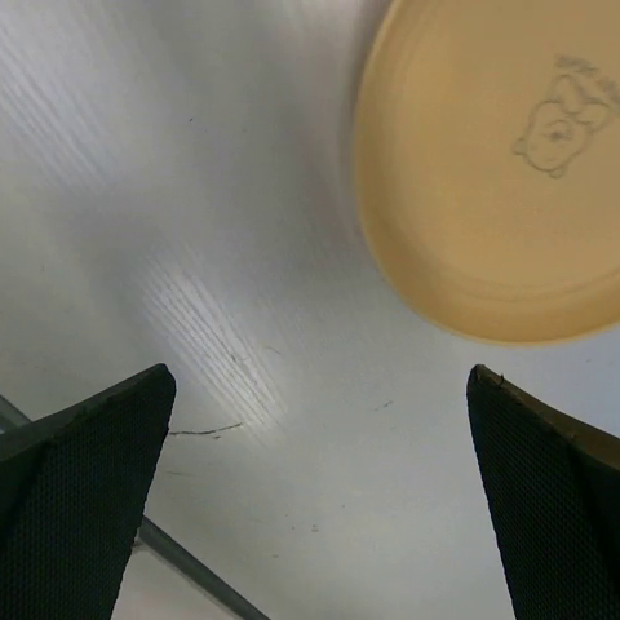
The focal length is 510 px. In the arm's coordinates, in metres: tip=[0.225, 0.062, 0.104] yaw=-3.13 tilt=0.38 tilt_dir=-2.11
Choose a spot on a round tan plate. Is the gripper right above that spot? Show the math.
Round tan plate: pixel (557, 168)
Where the gripper would land: (283, 243)
Gap right in the image: about 0.125 m
Gap up in the image: about 0.029 m
Image right, in the arm's axes = (cos(yaw), sin(yaw)) = (cos(-3.13), sin(-3.13)) = (-1.000, -0.012)
Image up, in the arm's axes = (-sin(yaw), cos(yaw)) = (0.012, -1.000)
Move = gap right * image right + gap up * image up = 0.125 * (-1.000, -0.012) + 0.029 * (0.012, -1.000) = (-0.125, -0.031) m
New position = tip + move = (0.225, 0.062) + (-0.125, -0.031) = (0.100, 0.031) m
Distance to move = sqrt((-0.125)^2 + (-0.031)^2) = 0.129 m
Lined up (within 0.02 m)? 0.129 >= 0.02, so no
